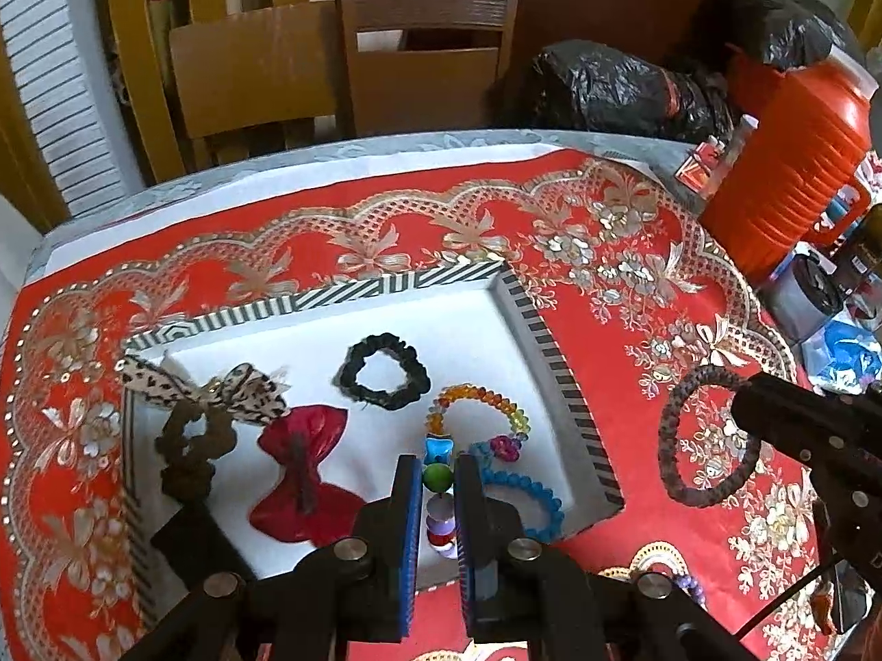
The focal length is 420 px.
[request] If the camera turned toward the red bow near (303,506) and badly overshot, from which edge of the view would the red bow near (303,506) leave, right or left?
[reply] Right.
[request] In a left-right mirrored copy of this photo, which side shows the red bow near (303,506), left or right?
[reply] Right.
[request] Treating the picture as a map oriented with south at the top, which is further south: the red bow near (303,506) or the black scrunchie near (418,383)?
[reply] The black scrunchie.
